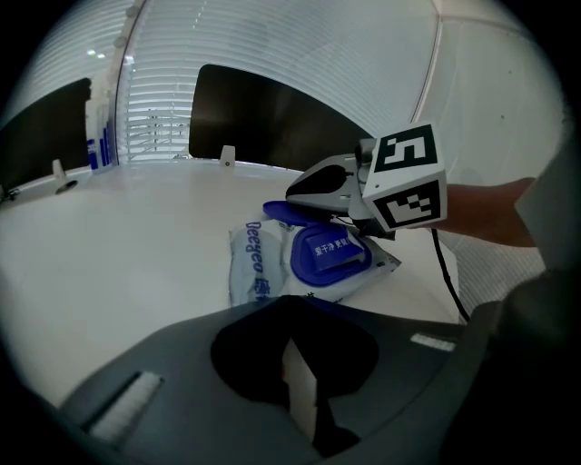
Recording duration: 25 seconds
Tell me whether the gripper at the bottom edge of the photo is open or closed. I can't tell for sure from this view whether it is open or closed.
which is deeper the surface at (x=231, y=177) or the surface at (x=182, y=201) It would be the surface at (x=231, y=177).
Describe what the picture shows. A fisheye view shows a white table with a blue and white pack on it, and a hand-held device with black and white square markers reaching in from the right.
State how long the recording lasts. 25 seconds
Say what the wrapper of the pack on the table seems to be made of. Soft, flexible plastic
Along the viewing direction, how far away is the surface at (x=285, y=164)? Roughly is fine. 41 centimetres, roughly.
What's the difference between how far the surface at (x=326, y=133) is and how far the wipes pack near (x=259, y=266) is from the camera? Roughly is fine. About 27 centimetres.
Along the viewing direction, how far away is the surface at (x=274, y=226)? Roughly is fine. It's 15 centimetres away.
